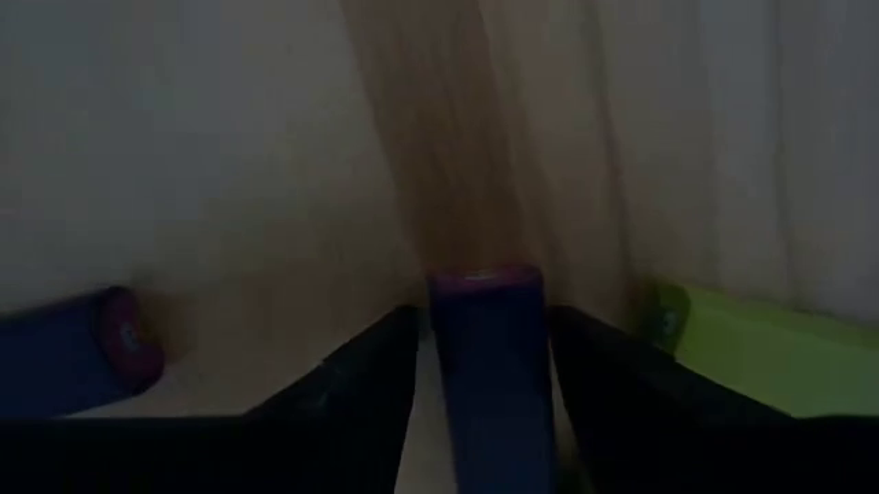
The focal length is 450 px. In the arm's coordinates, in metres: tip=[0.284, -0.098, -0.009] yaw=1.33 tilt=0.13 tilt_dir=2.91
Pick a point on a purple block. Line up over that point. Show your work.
Purple block: pixel (484, 360)
Going straight down, the gripper lands at: (486, 326)
Error right in the image ≈ -0.002 m
Error up in the image ≈ -0.001 m
Image right, in the arm's axes = (cos(yaw), sin(yaw)) = (cos(1.33), sin(1.33)) = (0.238, 0.971)
Image up, in the arm's axes = (-sin(yaw), cos(yaw)) = (-0.971, 0.238)
Move = error right × image right + error up × image up = -0.002 × (0.238, 0.971) + (-0.001) × (-0.971, 0.238) = (0.000, -0.002) m
Goal = tip + move = (0.284, -0.098) + (0.000, -0.002) = (0.284, -0.100) m
Distance to move = √(0.000² + (-0.002)²) = 0.002 m
Lined up before the move (within 0.02 m)? 0.002 < 0.02, so yes
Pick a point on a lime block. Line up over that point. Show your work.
Lime block: pixel (769, 360)
Going straight down, the gripper lands at: (486, 326)
Error right in the image ≈ 0.062 m
Error up in the image ≈ -0.003 m
Image right, in the arm's axes = (cos(yaw), sin(yaw)) = (cos(1.33), sin(1.33)) = (0.238, 0.971)
Image up, in the arm's axes = (-sin(yaw), cos(yaw)) = (-0.971, 0.238)
Move = error right × image right + error up × image up = 0.062 × (0.238, 0.971) + (-0.003) × (-0.971, 0.238) = (0.018, 0.059) m
Goal = tip + move = (0.284, -0.098) + (0.018, 0.059) = (0.302, -0.039) m
Distance to move = √(0.018² + 0.059²) = 0.062 m
Lined up before the move (within 0.02 m)? 0.062 ≥ 0.02, so no
